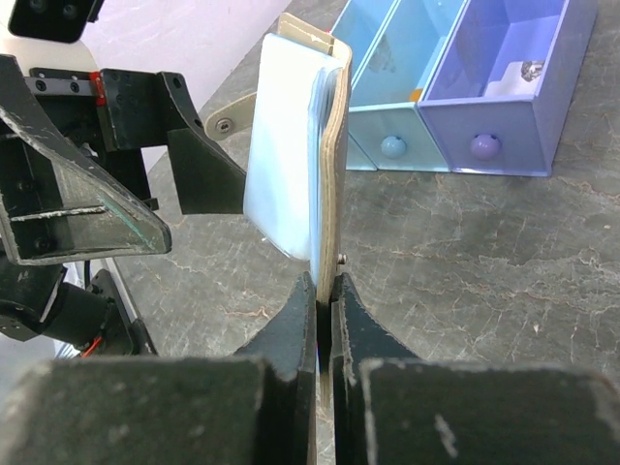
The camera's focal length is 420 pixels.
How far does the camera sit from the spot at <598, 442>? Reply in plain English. Somewhere near 0.029 m.
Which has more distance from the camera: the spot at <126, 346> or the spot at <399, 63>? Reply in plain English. The spot at <126, 346> is farther.
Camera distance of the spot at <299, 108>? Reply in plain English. It's roughly 0.182 m from the lens.
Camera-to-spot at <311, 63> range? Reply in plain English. I'd estimate 0.172 m.
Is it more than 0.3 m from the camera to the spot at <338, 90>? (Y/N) N.
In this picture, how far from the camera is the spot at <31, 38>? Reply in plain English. The spot at <31, 38> sits about 0.238 m away.
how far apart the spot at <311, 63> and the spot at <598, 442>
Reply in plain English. It comes to 0.167 m.
